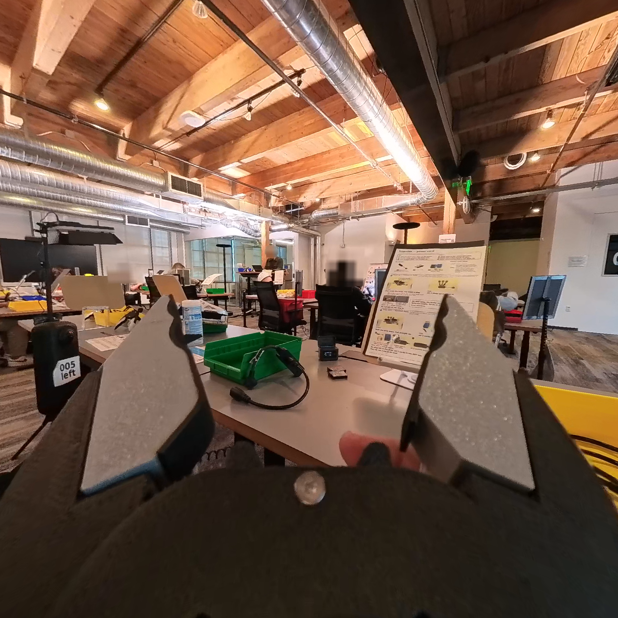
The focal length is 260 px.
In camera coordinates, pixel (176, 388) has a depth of 74 millimetres.
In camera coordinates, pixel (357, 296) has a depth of 2737 millimetres.
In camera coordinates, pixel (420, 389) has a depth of 75 millimetres.
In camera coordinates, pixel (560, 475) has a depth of 56 millimetres.
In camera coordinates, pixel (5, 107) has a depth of 3193 millimetres.
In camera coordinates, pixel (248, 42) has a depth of 2007 millimetres.
